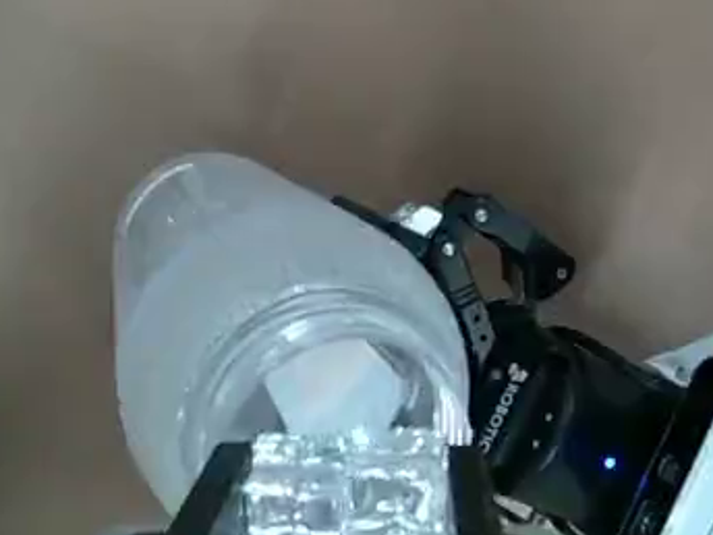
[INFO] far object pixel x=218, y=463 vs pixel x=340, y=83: pixel x=340, y=83
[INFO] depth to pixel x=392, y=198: 42.2 cm
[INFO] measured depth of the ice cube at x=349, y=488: 14.7 cm
